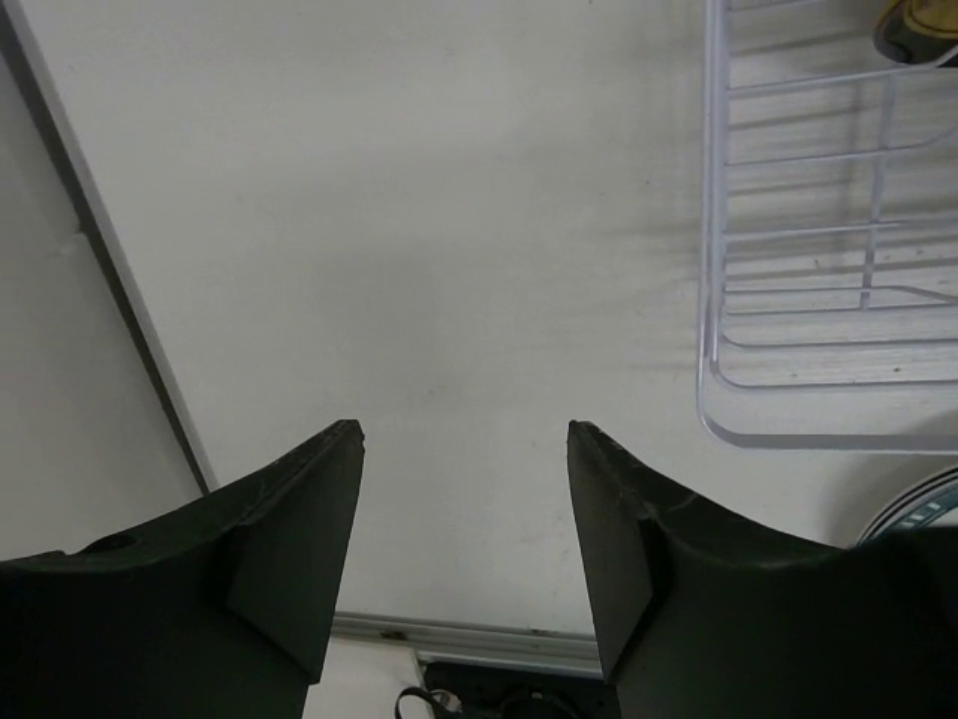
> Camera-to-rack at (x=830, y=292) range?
29.3 centimeters or so.
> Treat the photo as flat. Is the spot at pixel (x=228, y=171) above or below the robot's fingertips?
In the photo, the spot at pixel (x=228, y=171) is above the robot's fingertips.
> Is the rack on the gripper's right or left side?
Right, I think.
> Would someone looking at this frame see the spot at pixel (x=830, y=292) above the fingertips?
Yes.
